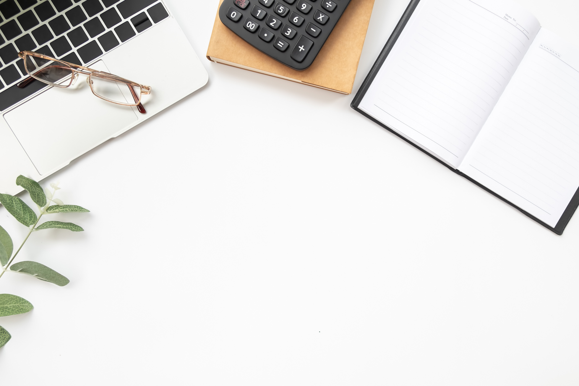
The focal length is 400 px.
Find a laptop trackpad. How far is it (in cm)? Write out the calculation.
Pixel: (66, 123)
Edges: (18, 139), (129, 106)
Size in the image = sqrt((129 - 18)^2 + (139 - 106)^2) = 116 px
Actual size ≈ 12.0 cm
Distance = focal length * actual size / size in the image = 400 * 12.0 / 116 = 41.4 cm
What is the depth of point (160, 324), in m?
0.447
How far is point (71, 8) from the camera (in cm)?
40.8
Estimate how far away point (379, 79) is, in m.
0.438
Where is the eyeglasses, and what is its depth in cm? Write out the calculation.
Pixel: (94, 80)
Edges: (18, 55), (149, 92)
Size in the image = sqrt((149 - 18)^2 + (92 - 55)^2) = 136 px
Actual size ≈ 14.0 cm
Distance = focal length * actual size / size in the image = 400 * 14.0 / 136 = 41.2 cm
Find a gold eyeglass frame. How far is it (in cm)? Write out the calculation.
Pixel: (84, 71)
Edges: (18, 55), (148, 94)
Size in the image = sqrt((148 - 18)^2 + (94 - 55)^2) = 136 px
Actual size ≈ 13.8 cm
Distance = focal length * actual size / size in the image = 400 * 13.8 / 136 = 40.6 cm
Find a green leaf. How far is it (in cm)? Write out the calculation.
Pixel: (40, 272)
Edges: (13, 264), (69, 281)
Size in the image = sqrt((69 - 13)^2 + (281 - 264)^2) = 59 px
Actual size ≈ 6.1 cm
Distance = focal length * actual size / size in the image = 400 * 6.1 / 59 = 41.4 cm
